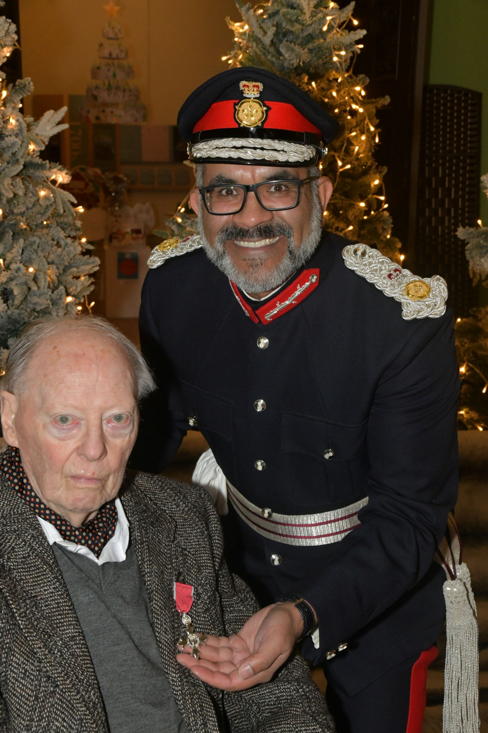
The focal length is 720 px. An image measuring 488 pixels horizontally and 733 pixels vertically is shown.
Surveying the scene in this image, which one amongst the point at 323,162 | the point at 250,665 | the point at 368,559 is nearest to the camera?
the point at 250,665

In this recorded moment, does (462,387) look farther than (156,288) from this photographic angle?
Yes

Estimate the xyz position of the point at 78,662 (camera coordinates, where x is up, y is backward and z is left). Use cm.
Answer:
(-54, -131, 30)

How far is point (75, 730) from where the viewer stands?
4.12 feet

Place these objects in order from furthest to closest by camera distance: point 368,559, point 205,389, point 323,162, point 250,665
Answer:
1. point 323,162
2. point 205,389
3. point 368,559
4. point 250,665

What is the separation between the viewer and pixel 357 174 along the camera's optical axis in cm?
379

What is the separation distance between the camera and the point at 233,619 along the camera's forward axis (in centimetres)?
164

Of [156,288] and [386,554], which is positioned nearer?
[386,554]

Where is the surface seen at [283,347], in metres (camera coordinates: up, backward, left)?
(0.05, -1.78, -0.10)

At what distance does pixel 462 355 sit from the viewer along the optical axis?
12.5 ft

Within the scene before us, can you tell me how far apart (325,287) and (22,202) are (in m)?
1.70

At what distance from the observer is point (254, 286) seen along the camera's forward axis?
5.60 feet

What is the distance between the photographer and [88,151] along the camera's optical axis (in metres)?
8.14

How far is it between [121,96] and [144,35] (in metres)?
0.73

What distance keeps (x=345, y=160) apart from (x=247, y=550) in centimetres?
239

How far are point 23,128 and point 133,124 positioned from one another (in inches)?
217

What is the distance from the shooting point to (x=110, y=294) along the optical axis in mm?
7691

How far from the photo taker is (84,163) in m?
8.12

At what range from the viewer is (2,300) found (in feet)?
9.70

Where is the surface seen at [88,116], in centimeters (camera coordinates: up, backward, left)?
(285, -823, 178)

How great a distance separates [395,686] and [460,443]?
1.47 metres

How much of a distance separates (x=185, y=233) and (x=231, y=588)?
2.23 metres

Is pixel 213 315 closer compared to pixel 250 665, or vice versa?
pixel 250 665
